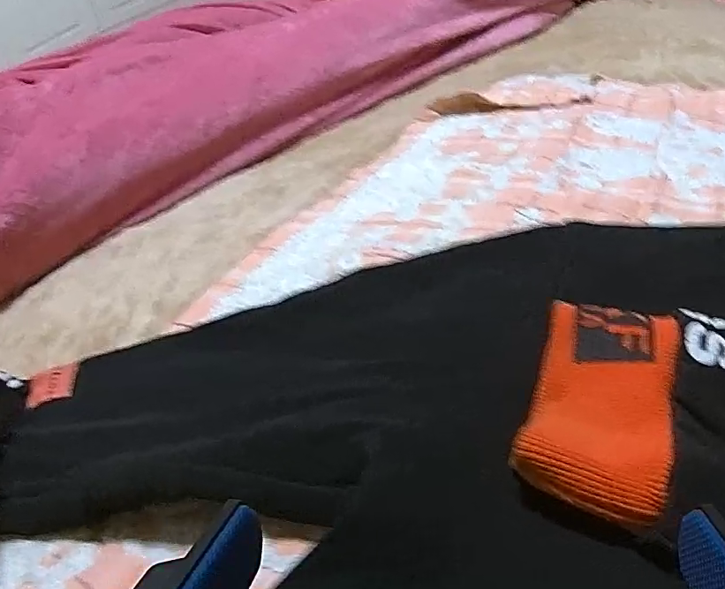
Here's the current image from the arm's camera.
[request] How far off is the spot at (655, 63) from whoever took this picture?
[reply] Approximately 0.574 m.
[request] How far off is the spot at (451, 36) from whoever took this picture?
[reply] Approximately 0.679 m.
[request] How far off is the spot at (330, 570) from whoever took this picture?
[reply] Approximately 0.148 m.
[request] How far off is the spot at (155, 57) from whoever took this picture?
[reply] Approximately 0.616 m.
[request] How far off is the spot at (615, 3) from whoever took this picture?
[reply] Approximately 1.035 m.
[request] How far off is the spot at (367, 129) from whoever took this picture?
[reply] Approximately 0.551 m.
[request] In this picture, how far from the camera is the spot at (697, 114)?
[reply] Approximately 0.406 m.
